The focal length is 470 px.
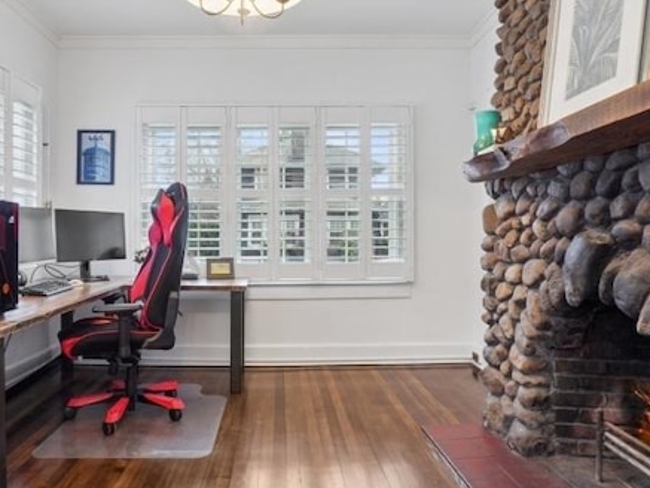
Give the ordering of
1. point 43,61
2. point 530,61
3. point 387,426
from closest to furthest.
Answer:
1. point 530,61
2. point 387,426
3. point 43,61

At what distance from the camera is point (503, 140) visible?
240cm

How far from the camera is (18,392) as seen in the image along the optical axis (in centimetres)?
308

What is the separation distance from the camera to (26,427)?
8.42 ft

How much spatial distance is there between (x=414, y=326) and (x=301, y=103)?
2.09 metres

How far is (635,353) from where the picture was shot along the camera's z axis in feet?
7.70

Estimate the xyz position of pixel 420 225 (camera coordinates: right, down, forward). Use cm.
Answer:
(79, -16, 403)

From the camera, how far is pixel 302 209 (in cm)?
389

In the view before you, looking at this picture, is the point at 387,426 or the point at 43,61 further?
the point at 43,61

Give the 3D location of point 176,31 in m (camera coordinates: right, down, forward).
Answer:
(-1.21, -1.71, 3.65)

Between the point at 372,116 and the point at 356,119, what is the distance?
0.14m

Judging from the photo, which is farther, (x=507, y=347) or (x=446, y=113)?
(x=446, y=113)

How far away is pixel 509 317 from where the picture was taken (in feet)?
8.09

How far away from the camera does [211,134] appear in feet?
12.5

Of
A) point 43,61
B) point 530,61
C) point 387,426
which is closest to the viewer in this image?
point 530,61

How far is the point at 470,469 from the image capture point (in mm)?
2224

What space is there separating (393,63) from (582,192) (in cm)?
250

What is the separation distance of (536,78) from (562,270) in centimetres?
92

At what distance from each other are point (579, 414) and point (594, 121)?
4.98 feet

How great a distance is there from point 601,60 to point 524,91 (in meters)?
0.60

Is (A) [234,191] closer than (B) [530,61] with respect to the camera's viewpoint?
No

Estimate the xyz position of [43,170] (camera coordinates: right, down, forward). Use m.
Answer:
(-2.24, -0.59, 3.52)

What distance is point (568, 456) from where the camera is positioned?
2354 mm
